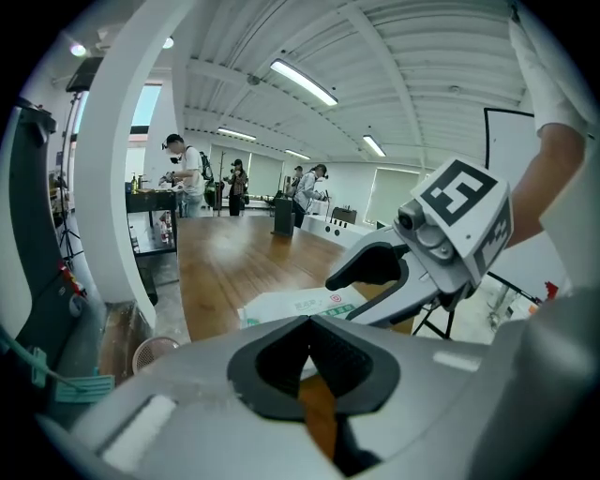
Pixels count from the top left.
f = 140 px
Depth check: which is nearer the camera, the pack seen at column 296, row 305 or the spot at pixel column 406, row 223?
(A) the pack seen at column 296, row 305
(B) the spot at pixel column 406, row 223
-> (B) the spot at pixel column 406, row 223
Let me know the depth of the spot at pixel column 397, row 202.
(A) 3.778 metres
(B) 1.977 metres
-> (A) 3.778 metres
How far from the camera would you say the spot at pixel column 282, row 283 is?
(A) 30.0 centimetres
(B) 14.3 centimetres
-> (A) 30.0 centimetres
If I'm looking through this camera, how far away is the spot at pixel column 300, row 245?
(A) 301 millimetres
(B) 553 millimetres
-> (B) 553 millimetres
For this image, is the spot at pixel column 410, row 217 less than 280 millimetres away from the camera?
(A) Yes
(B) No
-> (A) Yes
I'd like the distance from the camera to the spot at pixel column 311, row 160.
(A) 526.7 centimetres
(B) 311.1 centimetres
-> (A) 526.7 centimetres
